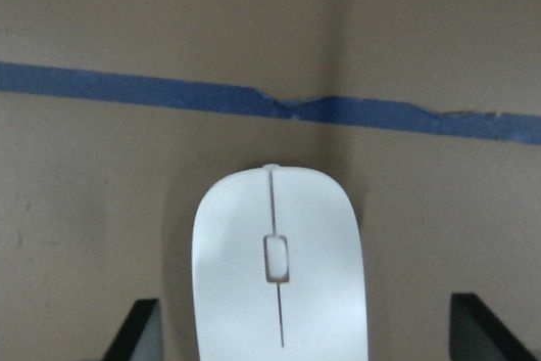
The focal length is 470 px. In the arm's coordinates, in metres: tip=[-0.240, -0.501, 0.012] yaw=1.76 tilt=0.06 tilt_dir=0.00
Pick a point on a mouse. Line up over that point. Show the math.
Mouse: pixel (280, 308)
Spot straight below the gripper: (302, 306)
Gap right in the image ≈ -0.008 m
Gap up in the image ≈ 0.002 m
Image right, in the arm's axes = (cos(yaw), sin(yaw)) = (cos(1.76), sin(1.76)) = (-0.188, 0.982)
Image up, in the arm's axes = (-sin(yaw), cos(yaw)) = (-0.982, -0.188)
Move = gap right × image right + gap up × image up = -0.008 × (-0.188, 0.982) + 0.002 × (-0.982, -0.188) = (0.000, -0.008) m
New position = tip + move = (-0.240, -0.501) + (0.000, -0.008) = (-0.240, -0.509) m
Distance to move = √(0.000² + (-0.008)²) = 0.008 m
Lined up before moving (within 0.02 m)? 0.008 < 0.02, so yes
